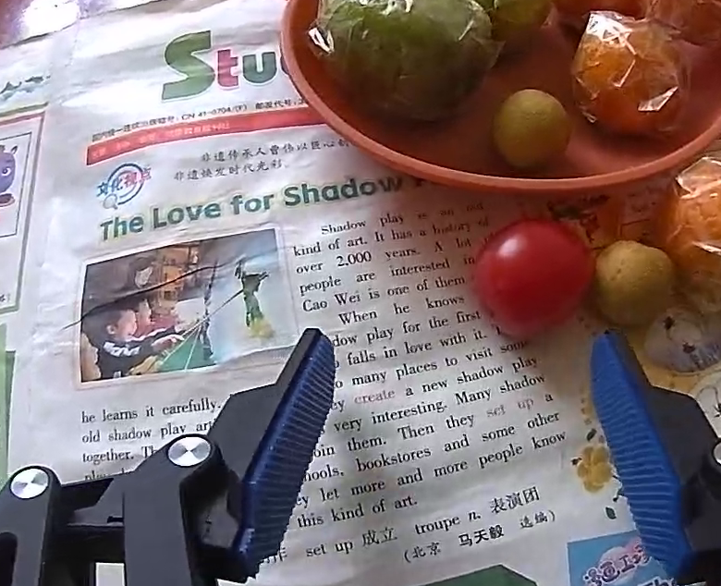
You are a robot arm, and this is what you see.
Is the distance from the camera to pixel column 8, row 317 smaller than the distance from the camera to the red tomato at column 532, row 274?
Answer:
no
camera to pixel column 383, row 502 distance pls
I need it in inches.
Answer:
approximately 4.9in
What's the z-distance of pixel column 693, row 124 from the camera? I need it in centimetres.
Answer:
approximately 14.6cm
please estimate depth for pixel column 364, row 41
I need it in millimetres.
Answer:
approximately 141mm
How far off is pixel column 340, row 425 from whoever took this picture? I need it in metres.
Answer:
approximately 0.132m
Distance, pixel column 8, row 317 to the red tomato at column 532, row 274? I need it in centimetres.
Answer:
approximately 14.5cm
